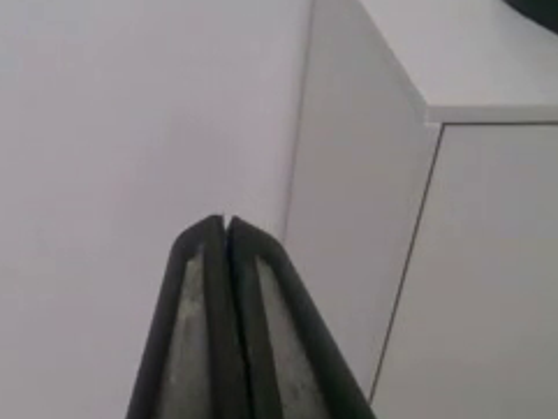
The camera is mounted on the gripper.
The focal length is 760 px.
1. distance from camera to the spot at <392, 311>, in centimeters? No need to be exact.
Somewhere near 43 centimeters.
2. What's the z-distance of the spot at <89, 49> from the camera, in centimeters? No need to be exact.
Around 61 centimeters.
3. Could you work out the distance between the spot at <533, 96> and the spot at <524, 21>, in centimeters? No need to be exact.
Straight line: 10 centimeters.
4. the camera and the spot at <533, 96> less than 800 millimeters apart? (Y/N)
Y
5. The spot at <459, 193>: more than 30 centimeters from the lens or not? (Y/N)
Y
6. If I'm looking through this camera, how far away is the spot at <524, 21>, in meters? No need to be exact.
The camera is 0.46 meters from the spot at <524, 21>.
